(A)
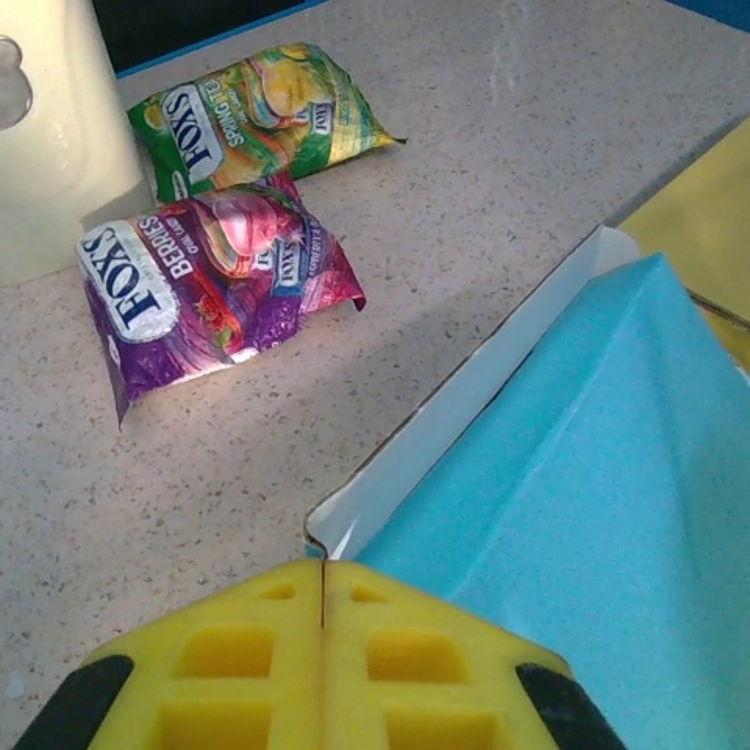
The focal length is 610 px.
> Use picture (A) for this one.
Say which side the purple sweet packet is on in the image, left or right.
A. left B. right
A.
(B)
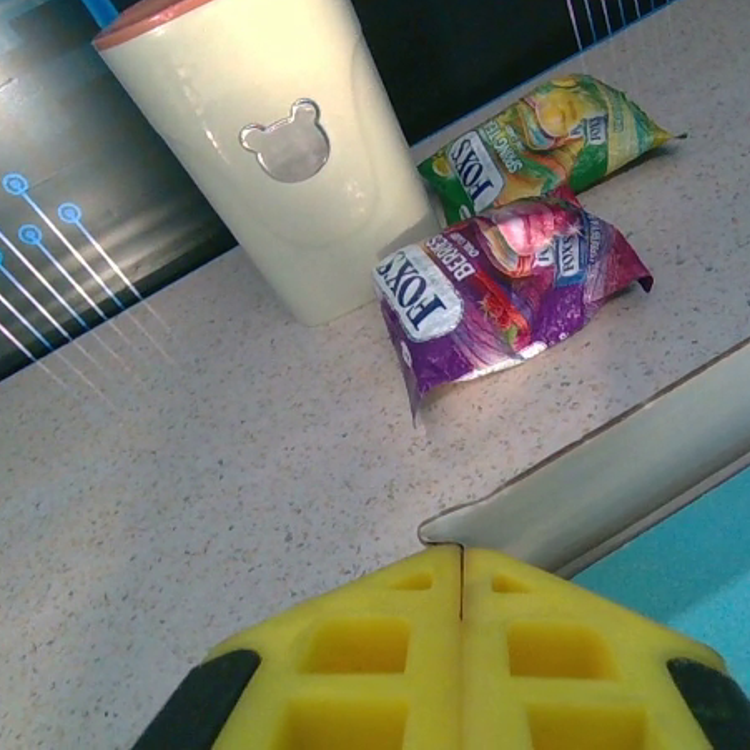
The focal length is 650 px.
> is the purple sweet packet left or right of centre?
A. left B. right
B.
